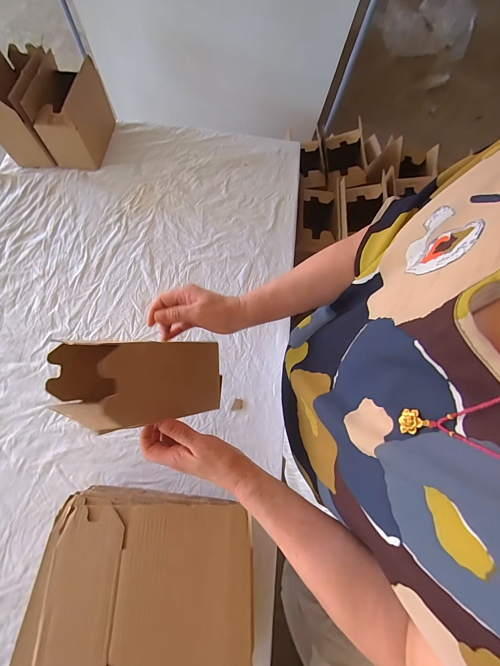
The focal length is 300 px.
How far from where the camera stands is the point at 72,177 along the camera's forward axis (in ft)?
2.55

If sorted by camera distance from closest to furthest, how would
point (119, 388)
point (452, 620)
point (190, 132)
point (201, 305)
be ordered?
point (452, 620) → point (119, 388) → point (201, 305) → point (190, 132)

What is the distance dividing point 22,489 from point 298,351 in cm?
59.8

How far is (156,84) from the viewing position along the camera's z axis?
0.98 meters

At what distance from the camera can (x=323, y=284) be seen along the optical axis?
39.9 cm

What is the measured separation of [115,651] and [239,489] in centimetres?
30.5

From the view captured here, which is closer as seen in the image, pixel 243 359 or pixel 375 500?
pixel 375 500

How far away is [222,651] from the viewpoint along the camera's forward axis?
43.0cm

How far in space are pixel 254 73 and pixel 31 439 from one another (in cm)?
122.0

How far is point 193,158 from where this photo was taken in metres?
0.83

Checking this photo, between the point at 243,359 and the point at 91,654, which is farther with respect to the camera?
the point at 243,359

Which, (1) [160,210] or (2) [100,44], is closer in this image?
(1) [160,210]

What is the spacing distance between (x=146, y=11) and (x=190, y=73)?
201 mm

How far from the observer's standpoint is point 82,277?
0.70 meters

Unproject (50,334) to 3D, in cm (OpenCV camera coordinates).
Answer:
(-46.5, 0.0, 66.0)

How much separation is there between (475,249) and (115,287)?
0.70 meters

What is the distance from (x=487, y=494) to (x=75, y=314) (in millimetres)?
755

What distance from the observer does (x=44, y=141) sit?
0.70m

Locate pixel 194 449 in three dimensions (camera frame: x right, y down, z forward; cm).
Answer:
(-6.9, 13.5, 35.8)

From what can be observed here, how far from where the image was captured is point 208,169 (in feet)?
2.73

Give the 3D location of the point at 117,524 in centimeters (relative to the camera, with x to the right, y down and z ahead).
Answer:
(-20.7, 29.1, 46.8)

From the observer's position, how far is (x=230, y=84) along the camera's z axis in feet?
3.18

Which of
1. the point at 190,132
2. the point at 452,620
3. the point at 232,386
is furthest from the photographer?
the point at 190,132
